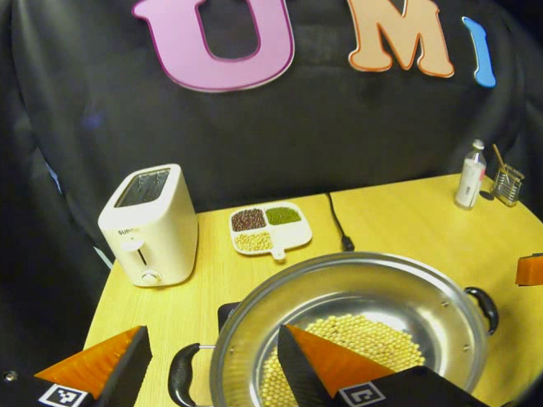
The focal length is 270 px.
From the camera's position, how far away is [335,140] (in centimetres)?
55.5

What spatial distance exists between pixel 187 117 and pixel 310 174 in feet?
0.991

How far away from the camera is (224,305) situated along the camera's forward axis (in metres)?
0.309

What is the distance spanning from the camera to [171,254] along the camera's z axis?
0.361m

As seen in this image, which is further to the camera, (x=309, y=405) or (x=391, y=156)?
(x=391, y=156)

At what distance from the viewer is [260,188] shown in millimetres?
600

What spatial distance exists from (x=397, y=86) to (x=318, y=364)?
0.617 meters

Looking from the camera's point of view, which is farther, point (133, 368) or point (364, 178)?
point (364, 178)

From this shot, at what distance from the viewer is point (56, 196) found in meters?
0.479

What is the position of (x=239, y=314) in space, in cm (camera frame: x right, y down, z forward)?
(-2.5, 11.7, 22.1)

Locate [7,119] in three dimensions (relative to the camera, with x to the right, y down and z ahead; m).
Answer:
(-0.534, -0.226, 0.311)

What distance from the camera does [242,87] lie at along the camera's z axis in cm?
46.1

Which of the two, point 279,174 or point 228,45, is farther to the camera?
point 279,174

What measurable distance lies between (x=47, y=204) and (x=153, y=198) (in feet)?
1.095

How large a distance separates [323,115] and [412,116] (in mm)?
245

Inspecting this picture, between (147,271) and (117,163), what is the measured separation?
30.2 cm

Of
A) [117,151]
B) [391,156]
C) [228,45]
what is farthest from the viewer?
[391,156]

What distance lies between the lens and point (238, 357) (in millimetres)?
204

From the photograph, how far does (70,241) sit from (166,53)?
0.553 meters

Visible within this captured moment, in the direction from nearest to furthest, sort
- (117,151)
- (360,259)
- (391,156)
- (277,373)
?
(277,373), (360,259), (117,151), (391,156)

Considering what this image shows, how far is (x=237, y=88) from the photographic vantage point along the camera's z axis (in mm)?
461

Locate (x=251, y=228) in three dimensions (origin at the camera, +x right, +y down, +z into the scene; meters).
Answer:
(-0.039, 0.054, 0.508)

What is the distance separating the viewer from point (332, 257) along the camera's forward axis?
0.280m
